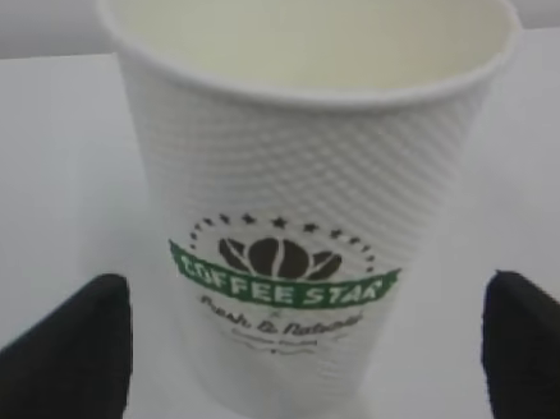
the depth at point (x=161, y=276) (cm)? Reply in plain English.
In this image, the depth of point (x=161, y=276) is roughly 22.4 centimetres.

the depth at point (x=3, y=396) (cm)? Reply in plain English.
In this image, the depth of point (x=3, y=396) is roughly 7.9 centimetres.

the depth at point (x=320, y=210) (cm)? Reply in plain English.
In this image, the depth of point (x=320, y=210) is roughly 12.0 centimetres.

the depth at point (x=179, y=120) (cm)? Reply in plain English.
In this image, the depth of point (x=179, y=120) is roughly 11.3 centimetres.

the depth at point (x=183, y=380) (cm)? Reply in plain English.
In this image, the depth of point (x=183, y=380) is roughly 19.4 centimetres.

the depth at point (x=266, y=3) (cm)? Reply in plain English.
In this image, the depth of point (x=266, y=3) is roughly 17.0 centimetres.

